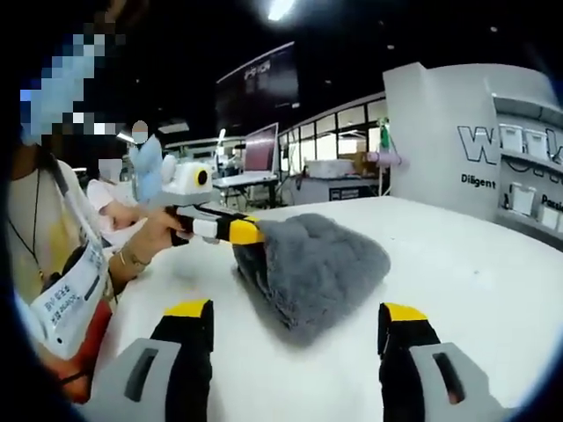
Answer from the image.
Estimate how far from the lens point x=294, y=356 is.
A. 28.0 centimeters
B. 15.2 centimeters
B
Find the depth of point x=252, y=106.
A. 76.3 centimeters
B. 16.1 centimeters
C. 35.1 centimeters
A
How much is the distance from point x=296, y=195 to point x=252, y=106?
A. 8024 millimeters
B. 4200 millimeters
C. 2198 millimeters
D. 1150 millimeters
C
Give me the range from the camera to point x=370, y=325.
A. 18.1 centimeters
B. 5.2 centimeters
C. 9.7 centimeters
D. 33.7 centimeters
A
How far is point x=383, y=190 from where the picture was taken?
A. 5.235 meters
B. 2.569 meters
B
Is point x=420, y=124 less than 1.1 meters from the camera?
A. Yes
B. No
B
